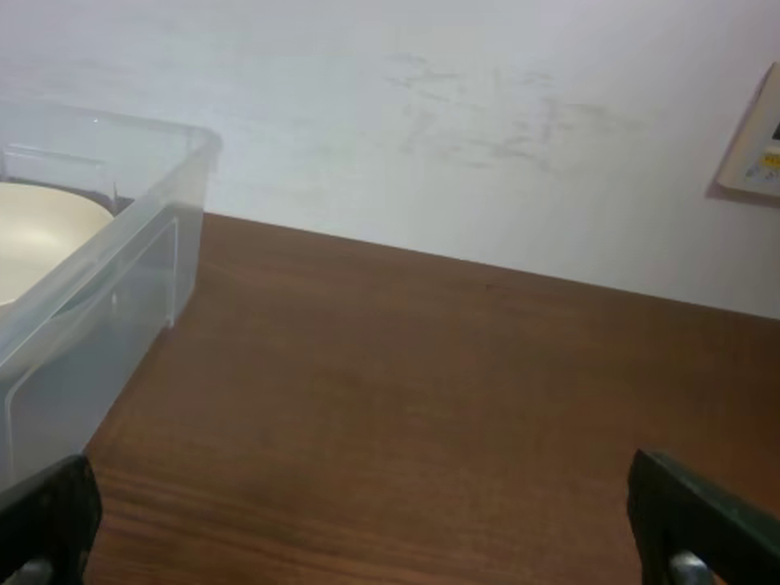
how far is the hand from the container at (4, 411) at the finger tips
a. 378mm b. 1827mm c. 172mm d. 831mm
c
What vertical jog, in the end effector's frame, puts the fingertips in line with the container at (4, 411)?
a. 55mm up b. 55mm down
b
